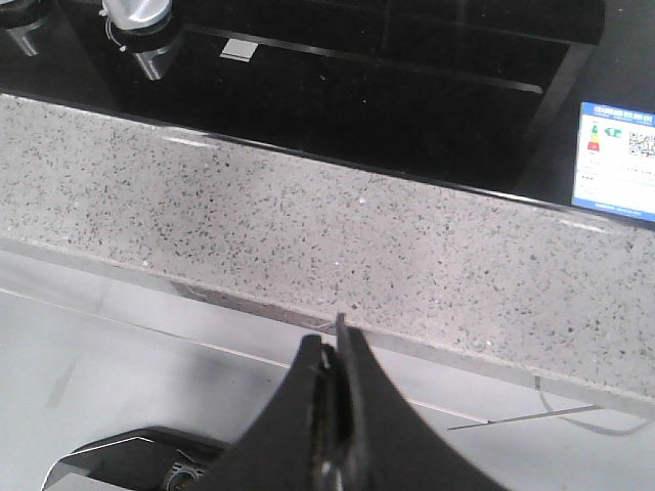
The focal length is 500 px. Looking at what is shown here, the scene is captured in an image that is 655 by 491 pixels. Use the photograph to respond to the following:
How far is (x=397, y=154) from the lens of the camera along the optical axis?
0.902 feet

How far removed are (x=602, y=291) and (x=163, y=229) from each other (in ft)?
0.74

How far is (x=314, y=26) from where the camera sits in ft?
1.03

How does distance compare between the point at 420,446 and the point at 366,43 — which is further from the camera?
the point at 366,43

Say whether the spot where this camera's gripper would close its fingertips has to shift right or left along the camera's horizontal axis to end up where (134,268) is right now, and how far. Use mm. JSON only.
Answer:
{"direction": "left", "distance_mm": 103}

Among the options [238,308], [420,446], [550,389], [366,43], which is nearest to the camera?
[420,446]

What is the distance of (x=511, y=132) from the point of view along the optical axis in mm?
276

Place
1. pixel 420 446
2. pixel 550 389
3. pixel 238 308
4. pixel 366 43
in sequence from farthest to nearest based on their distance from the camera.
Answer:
pixel 366 43 → pixel 238 308 → pixel 550 389 → pixel 420 446

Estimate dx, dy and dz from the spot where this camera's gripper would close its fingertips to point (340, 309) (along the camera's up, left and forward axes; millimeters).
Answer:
(-5, -4, 132)

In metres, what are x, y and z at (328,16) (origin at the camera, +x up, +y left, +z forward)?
(0.136, 0.002, 0.315)

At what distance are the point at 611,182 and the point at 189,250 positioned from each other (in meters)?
0.22

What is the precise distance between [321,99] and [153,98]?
3.95 inches

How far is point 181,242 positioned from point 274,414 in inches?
7.86

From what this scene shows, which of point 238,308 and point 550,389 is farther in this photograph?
point 238,308

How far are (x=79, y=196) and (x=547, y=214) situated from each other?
253mm

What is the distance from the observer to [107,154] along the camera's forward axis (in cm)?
28.9

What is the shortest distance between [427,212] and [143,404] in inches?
36.08

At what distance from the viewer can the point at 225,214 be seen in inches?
10.72

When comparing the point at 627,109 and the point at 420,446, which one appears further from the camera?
the point at 627,109

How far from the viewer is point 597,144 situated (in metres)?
0.27

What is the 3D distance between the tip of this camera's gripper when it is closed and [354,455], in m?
0.05

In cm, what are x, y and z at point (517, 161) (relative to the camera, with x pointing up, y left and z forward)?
(3.9, -9.9, 26.9)

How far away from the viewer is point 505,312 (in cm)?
24.4

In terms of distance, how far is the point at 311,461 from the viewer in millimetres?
68

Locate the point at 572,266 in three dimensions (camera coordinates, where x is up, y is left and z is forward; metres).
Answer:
(-0.016, -0.120, 0.251)

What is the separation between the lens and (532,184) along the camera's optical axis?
0.26 metres

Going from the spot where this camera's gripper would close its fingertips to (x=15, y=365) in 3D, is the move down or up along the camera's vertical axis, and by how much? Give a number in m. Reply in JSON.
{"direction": "down", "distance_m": 0.231}
